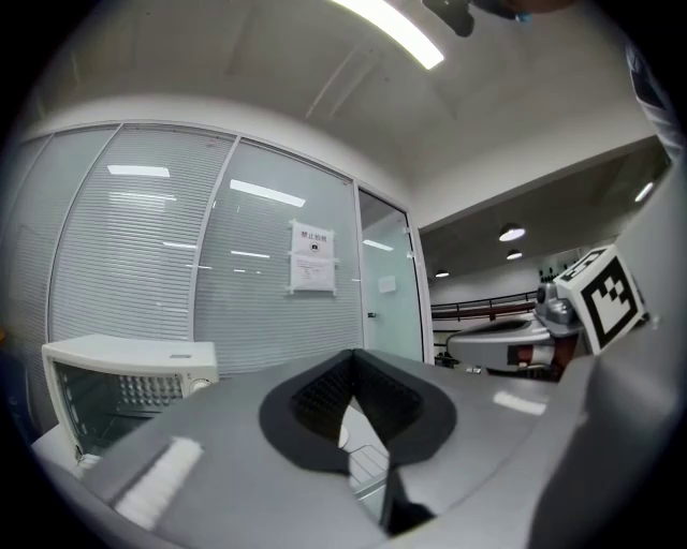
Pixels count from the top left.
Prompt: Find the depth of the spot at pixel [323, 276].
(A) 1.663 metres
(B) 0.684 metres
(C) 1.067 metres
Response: (C) 1.067 metres

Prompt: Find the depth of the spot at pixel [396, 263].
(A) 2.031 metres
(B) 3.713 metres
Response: (A) 2.031 metres

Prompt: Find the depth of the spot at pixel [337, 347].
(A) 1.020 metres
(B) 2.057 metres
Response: (A) 1.020 metres

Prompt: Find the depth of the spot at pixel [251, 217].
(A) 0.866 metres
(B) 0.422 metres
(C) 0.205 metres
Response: (A) 0.866 metres

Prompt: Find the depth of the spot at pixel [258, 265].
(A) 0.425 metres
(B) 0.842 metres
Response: (B) 0.842 metres

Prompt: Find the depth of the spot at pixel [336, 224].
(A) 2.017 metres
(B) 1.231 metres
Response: (B) 1.231 metres

